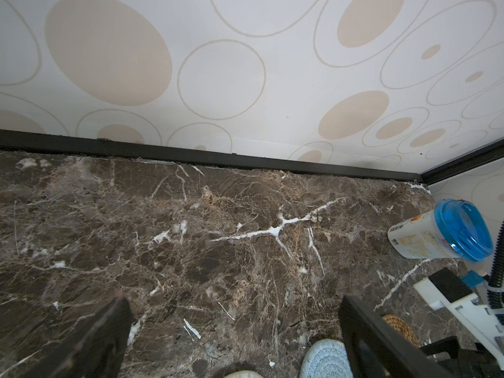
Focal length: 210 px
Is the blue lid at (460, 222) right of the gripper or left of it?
right
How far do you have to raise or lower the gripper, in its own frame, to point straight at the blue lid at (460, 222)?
down 9.8 cm
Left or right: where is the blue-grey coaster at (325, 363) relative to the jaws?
right
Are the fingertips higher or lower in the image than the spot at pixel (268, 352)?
higher
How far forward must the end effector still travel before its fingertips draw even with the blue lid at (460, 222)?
around 20.0 cm
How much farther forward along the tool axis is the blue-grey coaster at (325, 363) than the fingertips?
around 8.2 cm
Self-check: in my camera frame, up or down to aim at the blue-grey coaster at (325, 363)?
down
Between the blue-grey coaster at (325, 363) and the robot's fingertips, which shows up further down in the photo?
the blue-grey coaster at (325, 363)
